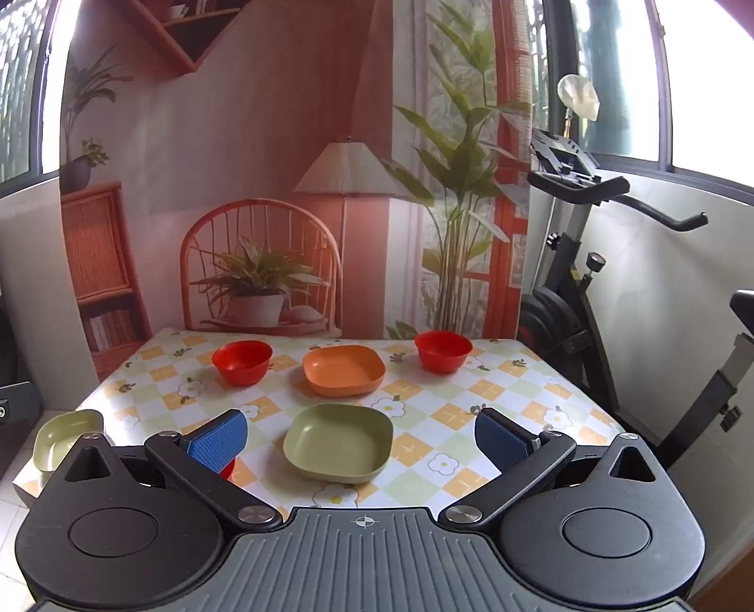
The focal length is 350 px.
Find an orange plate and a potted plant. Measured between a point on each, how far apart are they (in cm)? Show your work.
Orange plate: at (344, 370), depth ~ 68.8 cm
Potted plant: at (255, 281), depth ~ 86.2 cm
Difference in the image plane ~ 30.9 cm
Depth difference = 86.2 - 68.8 = 17.4 cm
Straight-line distance = sqrt(difference in the image plane**2 + depth difference**2) = sqrt(30.9**2 + 17.4**2) = 35.5 cm
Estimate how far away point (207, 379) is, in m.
0.643
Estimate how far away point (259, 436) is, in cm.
51.0
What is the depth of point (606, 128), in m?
1.020
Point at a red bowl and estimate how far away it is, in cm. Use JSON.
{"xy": [236, 358], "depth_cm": 67.2}
